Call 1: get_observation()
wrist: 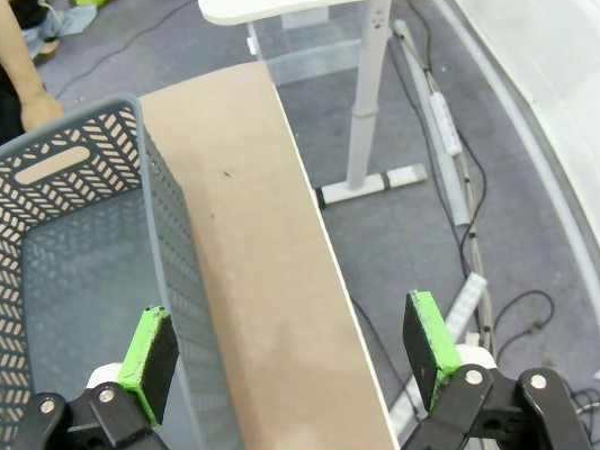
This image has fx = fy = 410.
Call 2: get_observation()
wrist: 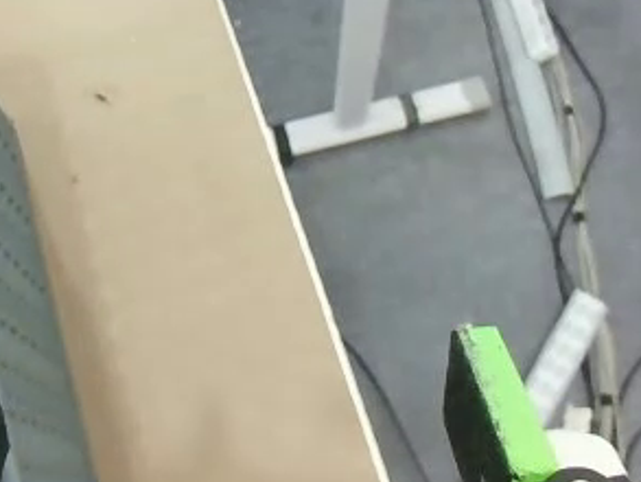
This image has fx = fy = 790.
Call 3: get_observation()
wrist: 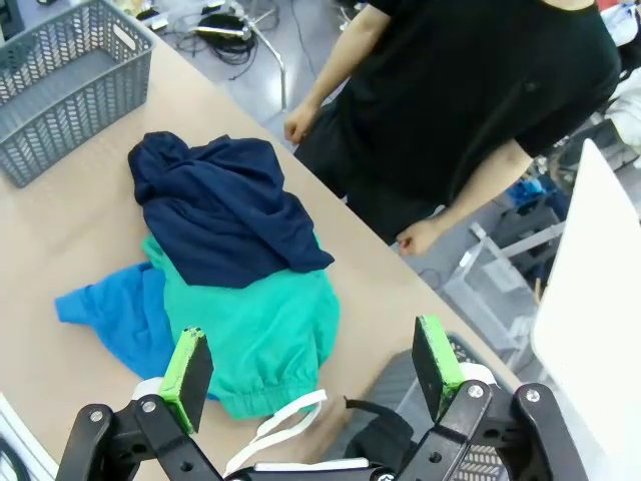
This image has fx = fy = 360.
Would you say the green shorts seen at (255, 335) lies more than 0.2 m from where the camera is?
Yes
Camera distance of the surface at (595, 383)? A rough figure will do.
From the lens, the surface at (595, 383) is about 0.7 m away.
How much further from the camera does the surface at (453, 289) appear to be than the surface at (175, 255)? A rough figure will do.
The depth of the surface at (453, 289) exceeds that of the surface at (175, 255) by 1.3 m.
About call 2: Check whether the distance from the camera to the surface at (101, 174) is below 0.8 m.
Yes
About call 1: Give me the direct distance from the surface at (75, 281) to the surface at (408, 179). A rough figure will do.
The 3D distance between the surface at (75, 281) and the surface at (408, 179) comes to 1.2 m.
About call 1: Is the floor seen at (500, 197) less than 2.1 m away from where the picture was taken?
Yes
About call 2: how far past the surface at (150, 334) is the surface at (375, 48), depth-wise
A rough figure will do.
Depth-wise, the surface at (375, 48) exceeds the surface at (150, 334) by 0.8 m.
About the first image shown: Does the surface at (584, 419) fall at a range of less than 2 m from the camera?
Yes
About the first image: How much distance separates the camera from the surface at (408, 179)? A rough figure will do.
From where the picture was taken, the surface at (408, 179) is about 1.3 m away.
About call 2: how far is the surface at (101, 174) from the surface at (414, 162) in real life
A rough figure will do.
The distance of the surface at (414, 162) from the surface at (101, 174) is about 1.0 m.
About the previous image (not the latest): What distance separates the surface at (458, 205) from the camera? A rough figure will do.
Looking through the camera, the surface at (458, 205) is about 1.3 m away.
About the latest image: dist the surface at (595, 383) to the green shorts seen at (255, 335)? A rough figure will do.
A straight line from the surface at (595, 383) to the green shorts seen at (255, 335) would be 0.9 m long.
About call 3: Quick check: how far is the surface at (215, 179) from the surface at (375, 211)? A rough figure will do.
The distance of the surface at (215, 179) from the surface at (375, 211) is about 0.5 m.
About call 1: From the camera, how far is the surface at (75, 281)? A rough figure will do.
The range from the camera to the surface at (75, 281) is 0.4 m.
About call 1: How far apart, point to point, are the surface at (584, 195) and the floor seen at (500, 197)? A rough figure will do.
Between the surface at (584, 195) and the floor seen at (500, 197), the distance is 0.3 m.
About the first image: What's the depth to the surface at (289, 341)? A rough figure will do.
Looking through the camera, the surface at (289, 341) is about 0.3 m away.
